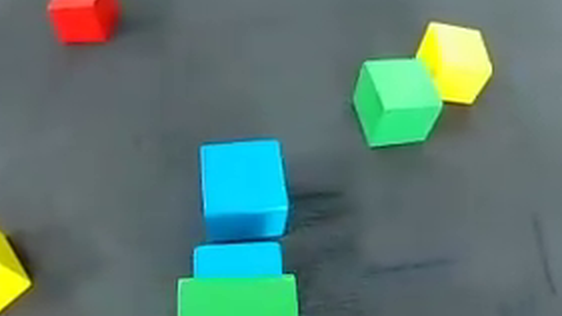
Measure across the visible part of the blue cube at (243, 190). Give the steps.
Actual size ~ 3.0 cm
Edges: (202, 193), (284, 188)
Apparent size = sqrt((284 - 202)**2 + (193 - 188)**2) = 82 px
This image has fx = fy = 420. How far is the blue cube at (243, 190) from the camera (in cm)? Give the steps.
Distance = focal length * actual size / apparent size = 420 * 3.0 / 82 = 15.4 cm
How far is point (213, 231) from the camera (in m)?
0.161
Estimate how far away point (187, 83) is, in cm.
21.5
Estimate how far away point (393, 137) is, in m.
0.190
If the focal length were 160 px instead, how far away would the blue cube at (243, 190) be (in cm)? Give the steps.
Distance = focal length * actual size / apparent size = 160 * 3.0 / 82 = 5.9 cm
